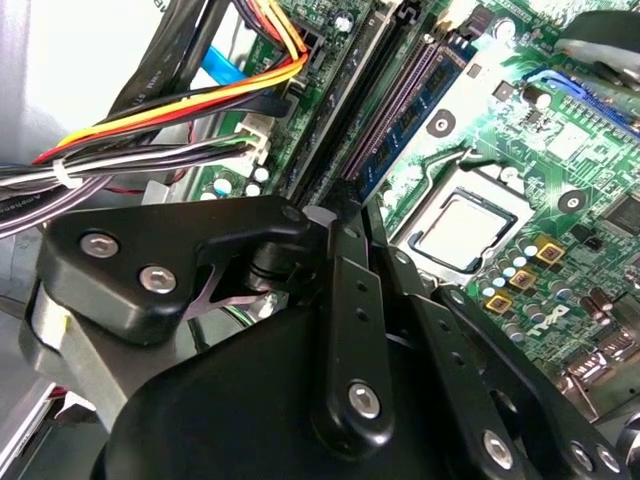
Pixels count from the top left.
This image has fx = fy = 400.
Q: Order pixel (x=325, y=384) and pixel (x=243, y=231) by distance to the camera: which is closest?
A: pixel (x=325, y=384)
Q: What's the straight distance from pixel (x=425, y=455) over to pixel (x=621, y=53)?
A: 10.4 centimetres
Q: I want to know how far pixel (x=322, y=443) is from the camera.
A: 6.3 centimetres
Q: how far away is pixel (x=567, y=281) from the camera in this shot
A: 20.6 centimetres
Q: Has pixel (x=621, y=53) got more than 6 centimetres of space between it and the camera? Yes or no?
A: yes
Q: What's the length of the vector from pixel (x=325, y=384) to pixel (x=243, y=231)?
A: 4.8 centimetres
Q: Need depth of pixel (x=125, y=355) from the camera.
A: 7.0 centimetres
